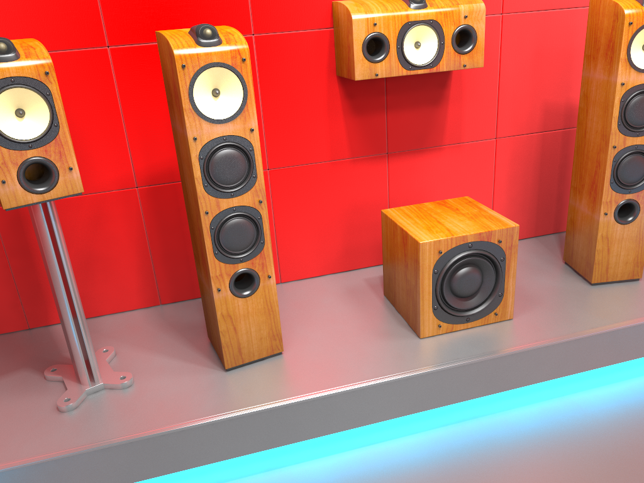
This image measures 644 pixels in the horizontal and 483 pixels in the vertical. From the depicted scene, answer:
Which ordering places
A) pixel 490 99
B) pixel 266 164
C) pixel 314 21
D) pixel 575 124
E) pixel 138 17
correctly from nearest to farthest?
pixel 138 17, pixel 314 21, pixel 266 164, pixel 490 99, pixel 575 124

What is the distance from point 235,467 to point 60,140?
1.10m

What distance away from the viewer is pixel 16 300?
212 centimetres

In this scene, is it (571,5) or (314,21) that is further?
(571,5)

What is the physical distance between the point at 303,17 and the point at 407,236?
2.92ft

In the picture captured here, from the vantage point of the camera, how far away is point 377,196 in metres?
2.36

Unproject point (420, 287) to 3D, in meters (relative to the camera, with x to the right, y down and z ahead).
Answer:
(0.32, 0.15, 1.84)

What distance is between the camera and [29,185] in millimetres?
1465

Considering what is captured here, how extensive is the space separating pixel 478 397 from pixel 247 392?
76 centimetres

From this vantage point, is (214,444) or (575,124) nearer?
(214,444)

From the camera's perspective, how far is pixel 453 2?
1.95 meters

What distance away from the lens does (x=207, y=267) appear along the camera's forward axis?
1.69m

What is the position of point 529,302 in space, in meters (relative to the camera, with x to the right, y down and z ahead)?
(0.78, 0.23, 2.09)

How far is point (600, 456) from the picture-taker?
66.9 inches

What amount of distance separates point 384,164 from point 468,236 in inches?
24.6

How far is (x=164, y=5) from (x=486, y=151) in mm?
1414

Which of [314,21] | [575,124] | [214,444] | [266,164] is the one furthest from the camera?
[575,124]

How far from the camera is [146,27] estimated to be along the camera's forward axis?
6.26 feet

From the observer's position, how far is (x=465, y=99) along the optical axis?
2.31 m

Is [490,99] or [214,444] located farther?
[490,99]

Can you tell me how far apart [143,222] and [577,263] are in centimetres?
173

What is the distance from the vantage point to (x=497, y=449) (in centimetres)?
175

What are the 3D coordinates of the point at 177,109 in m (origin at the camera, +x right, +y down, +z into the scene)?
(-0.41, -0.37, 1.57)
